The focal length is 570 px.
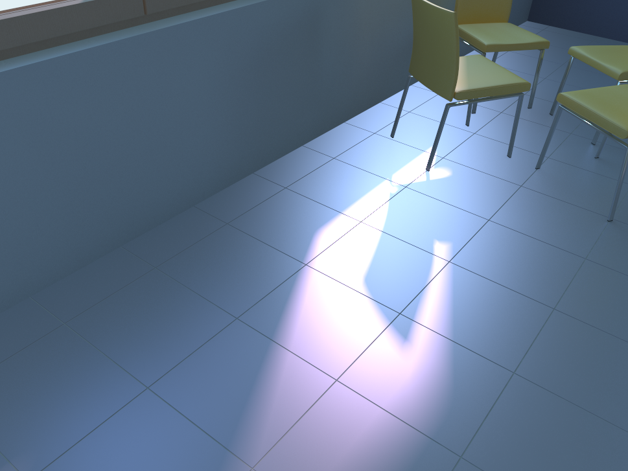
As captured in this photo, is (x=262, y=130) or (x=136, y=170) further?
(x=262, y=130)

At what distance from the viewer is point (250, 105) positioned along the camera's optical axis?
2359 millimetres

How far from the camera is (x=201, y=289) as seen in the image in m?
1.92

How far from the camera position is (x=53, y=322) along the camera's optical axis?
1.77m

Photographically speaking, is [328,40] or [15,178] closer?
[15,178]

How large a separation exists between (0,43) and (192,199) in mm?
916

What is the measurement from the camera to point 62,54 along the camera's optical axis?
1632mm

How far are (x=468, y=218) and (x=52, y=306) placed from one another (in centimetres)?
157

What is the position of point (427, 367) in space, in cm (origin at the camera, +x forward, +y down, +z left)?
(168, 39, -33)

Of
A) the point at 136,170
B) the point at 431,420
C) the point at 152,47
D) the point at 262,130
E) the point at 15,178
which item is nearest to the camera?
the point at 431,420

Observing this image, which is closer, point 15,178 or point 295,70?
point 15,178

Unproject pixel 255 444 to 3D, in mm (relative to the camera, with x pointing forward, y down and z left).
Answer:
(1455, 531, 148)

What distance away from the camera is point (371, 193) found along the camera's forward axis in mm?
2454

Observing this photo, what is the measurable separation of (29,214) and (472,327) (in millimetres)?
1409

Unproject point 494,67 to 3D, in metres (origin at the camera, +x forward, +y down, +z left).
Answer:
(2.68, -0.78, -0.84)

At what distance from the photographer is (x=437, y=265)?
207 cm

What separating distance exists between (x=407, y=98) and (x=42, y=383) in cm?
246

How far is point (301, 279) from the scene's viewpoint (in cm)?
198

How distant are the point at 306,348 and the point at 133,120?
94 centimetres

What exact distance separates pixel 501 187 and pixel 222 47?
1.33 m

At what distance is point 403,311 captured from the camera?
6.14ft

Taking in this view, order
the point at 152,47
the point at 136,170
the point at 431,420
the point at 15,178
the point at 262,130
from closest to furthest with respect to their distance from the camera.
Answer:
the point at 431,420 < the point at 15,178 < the point at 152,47 < the point at 136,170 < the point at 262,130

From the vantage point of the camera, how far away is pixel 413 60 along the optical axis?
265cm
